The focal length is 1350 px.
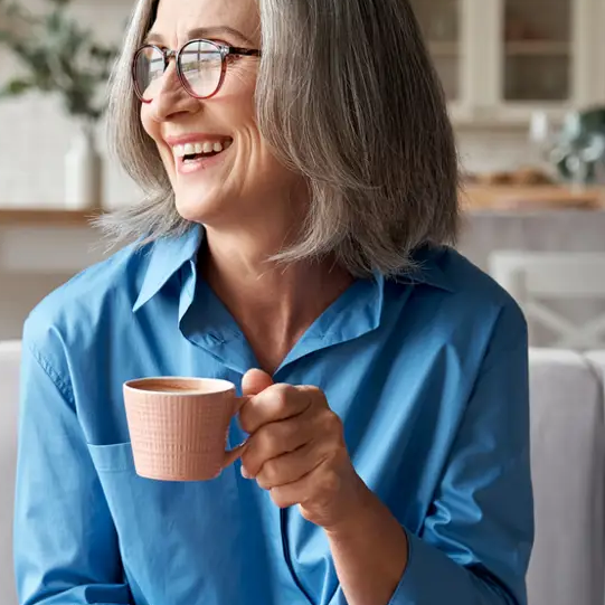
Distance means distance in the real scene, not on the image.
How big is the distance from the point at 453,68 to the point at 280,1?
18.7 feet

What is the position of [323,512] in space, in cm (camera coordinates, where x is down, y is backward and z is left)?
(15, -98, -2)

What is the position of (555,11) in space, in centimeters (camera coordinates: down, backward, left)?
(-143, -673, -124)

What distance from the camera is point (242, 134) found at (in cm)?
114

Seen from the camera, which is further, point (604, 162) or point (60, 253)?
point (604, 162)

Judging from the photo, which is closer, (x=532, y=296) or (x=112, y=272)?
(x=112, y=272)

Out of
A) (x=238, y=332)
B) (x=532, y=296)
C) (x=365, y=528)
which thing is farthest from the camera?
(x=532, y=296)

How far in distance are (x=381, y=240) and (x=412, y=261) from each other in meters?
0.04

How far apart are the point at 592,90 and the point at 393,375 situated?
18.9 feet

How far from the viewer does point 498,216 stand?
11.1 ft

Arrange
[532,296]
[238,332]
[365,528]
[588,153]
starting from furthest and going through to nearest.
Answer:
1. [588,153]
2. [532,296]
3. [238,332]
4. [365,528]

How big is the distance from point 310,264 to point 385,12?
0.77 ft

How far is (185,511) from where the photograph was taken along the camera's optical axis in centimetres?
118

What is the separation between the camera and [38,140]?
6.71m

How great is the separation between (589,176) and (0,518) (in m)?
3.20

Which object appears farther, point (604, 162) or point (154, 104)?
point (604, 162)

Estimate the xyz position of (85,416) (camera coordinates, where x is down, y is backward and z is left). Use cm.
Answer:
(10, -119, 19)

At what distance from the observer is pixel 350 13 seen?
1.13 metres

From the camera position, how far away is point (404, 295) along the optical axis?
1225 millimetres

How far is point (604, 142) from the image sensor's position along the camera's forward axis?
434 cm

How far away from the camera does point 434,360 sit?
1.18 m

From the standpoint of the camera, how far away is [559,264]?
3200mm

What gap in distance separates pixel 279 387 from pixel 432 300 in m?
0.34
